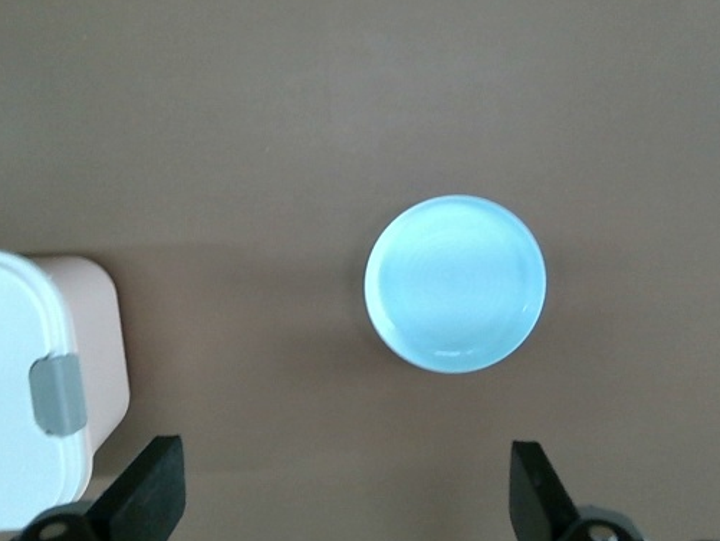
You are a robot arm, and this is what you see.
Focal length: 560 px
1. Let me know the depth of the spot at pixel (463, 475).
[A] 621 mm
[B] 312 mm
[A] 621 mm
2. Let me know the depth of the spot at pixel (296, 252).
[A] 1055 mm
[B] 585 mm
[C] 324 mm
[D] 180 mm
[B] 585 mm
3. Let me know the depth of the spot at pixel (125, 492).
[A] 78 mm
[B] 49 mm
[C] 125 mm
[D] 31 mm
[C] 125 mm
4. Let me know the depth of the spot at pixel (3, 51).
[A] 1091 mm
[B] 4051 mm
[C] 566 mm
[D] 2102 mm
[C] 566 mm
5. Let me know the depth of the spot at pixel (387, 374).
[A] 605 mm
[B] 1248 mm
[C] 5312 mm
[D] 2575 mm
[A] 605 mm
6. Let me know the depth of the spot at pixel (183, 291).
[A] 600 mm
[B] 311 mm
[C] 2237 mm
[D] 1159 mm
[A] 600 mm
